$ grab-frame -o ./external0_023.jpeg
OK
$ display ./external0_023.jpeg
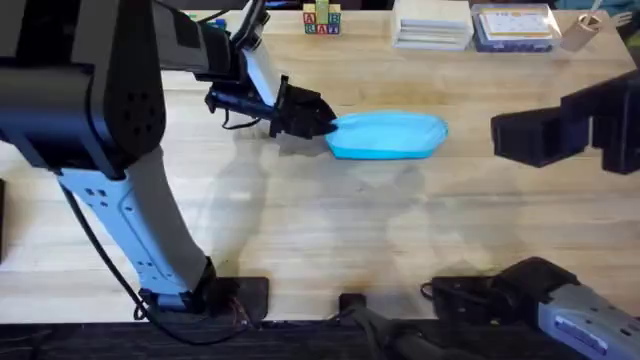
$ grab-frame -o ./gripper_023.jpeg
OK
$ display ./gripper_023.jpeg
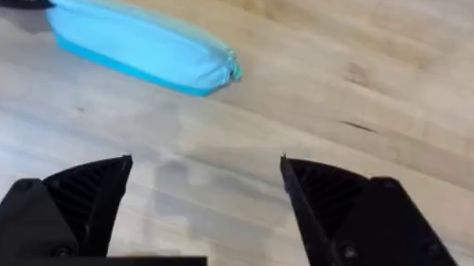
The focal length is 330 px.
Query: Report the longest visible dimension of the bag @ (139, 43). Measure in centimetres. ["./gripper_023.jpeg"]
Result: 25.3
